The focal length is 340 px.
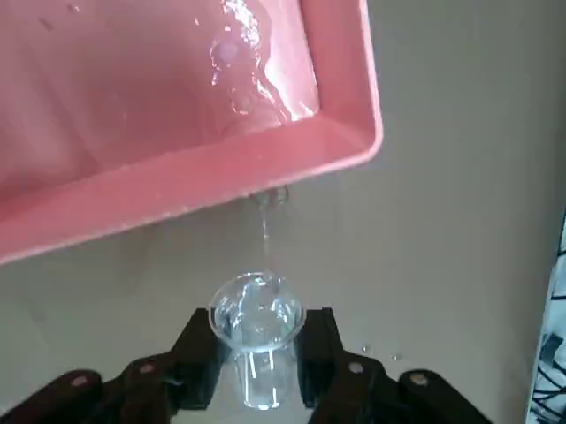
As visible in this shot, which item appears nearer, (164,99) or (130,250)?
(164,99)

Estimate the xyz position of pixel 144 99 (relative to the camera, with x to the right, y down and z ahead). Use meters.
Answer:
(-0.105, -0.087, 0.254)

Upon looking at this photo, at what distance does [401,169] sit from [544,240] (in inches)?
7.86

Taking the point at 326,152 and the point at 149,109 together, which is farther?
the point at 149,109

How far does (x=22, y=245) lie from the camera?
19.2 centimetres

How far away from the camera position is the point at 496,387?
473 millimetres

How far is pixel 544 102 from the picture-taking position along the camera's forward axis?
302 millimetres

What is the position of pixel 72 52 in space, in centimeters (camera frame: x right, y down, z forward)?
(-14.8, -11.3, 23.5)

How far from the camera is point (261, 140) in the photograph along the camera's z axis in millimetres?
256

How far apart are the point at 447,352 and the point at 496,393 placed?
13.3 centimetres

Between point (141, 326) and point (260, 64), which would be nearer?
point (260, 64)

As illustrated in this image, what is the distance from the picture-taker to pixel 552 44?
0.923ft

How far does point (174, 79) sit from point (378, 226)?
0.724 ft

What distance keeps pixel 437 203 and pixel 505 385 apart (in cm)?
32.9

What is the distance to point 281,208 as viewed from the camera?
1.021ft

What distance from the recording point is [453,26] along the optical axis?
26.5 centimetres

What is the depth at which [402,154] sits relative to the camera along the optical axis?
0.999ft
